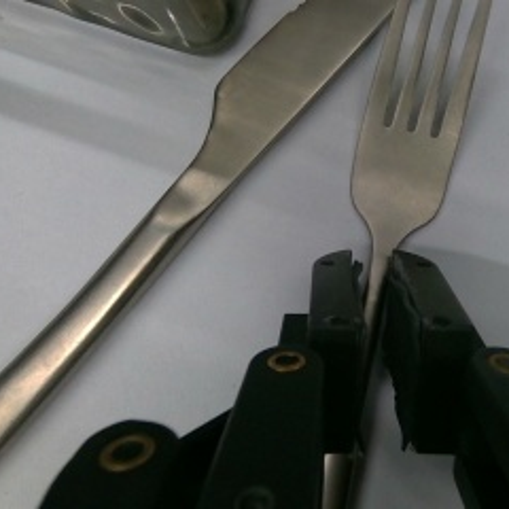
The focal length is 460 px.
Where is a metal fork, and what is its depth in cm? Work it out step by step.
Location: (408, 145)
Edge pixels: (357, 146), (449, 169)
Size in the image = √((449 − 357)² + (169 − 146)²) = 95 px
Actual size ≈ 2.3 cm
Distance from the camera = focal length × actual size / size in the image = 460 × 2.3 / 95 = 11.1 cm
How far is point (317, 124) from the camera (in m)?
0.113
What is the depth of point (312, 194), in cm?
11.2
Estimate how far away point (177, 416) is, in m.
0.110
